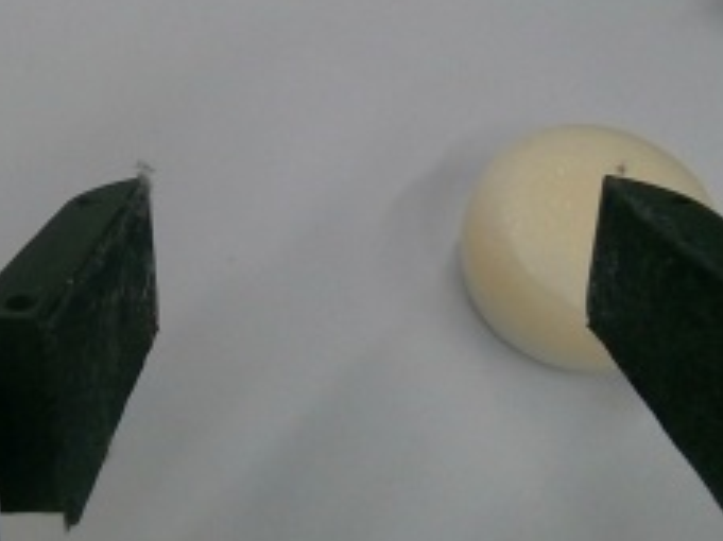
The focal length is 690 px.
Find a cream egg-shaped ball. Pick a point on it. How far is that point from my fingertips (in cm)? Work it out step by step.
Where the fingertips would meet: pixel (361, 230), depth ≈ 11.4 cm
Cream egg-shaped ball: pixel (530, 224), depth ≈ 17.6 cm
Forward = object depth - fingertip depth = 17.6 - 11.4 = 6.2 cm
Right of the fingertips ≈ 4.8 cm
Down from the fingertips ≈ 0.3 cm
Total distance = √(forward² + right² + down²) = √(6.2² + 4.8² + 0.3²) = 7.8 cm
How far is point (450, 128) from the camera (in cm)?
23.8
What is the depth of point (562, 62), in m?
0.258
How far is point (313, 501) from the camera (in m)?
0.170
